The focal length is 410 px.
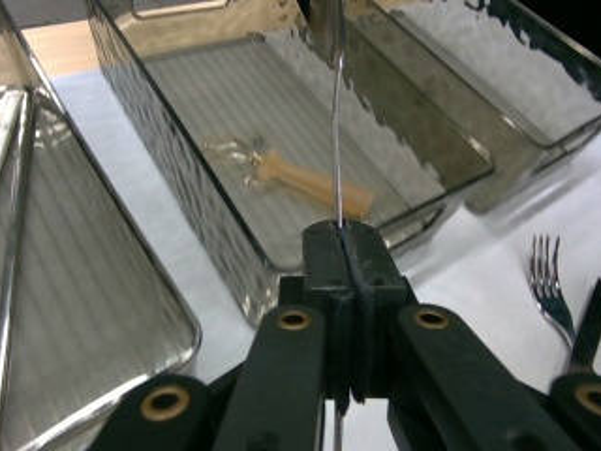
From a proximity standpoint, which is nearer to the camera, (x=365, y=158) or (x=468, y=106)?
(x=468, y=106)

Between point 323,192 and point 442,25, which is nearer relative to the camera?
point 323,192

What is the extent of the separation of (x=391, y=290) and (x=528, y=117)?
1.299 feet

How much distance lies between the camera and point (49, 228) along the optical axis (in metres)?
0.236

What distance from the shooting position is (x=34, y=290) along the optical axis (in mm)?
216

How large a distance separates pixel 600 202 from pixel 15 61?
470 mm

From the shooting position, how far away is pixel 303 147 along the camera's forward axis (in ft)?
1.031

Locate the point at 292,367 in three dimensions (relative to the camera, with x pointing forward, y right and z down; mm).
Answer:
(59, -1, 21)

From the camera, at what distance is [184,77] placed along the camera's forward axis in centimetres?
33.4

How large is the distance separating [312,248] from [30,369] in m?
0.176

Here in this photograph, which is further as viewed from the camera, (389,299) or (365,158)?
(365,158)

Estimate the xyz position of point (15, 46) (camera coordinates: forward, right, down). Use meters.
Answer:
(0.257, -0.180, -0.113)

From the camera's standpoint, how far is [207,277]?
0.242 m

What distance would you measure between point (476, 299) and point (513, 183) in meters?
0.087

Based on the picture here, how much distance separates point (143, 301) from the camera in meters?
0.225

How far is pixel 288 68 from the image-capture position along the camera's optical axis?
1.203ft

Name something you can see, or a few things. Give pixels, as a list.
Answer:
- thin metal utensil (335,141)

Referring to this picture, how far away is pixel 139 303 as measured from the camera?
223mm
